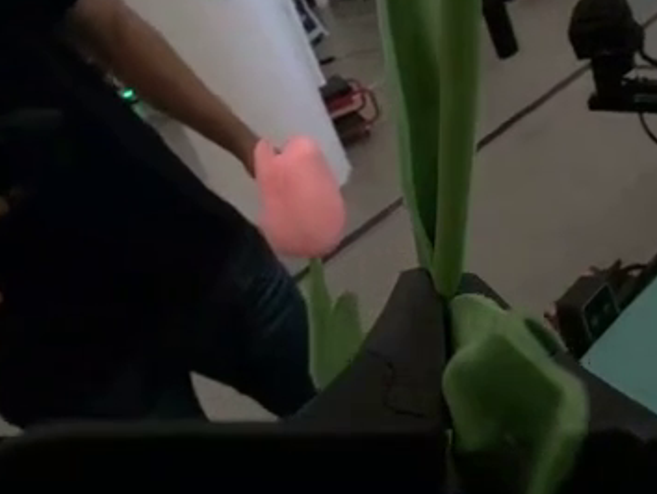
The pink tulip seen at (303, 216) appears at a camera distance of 222 mm.
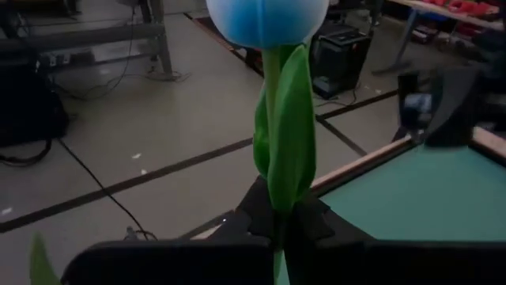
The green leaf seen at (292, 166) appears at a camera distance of 78 mm.
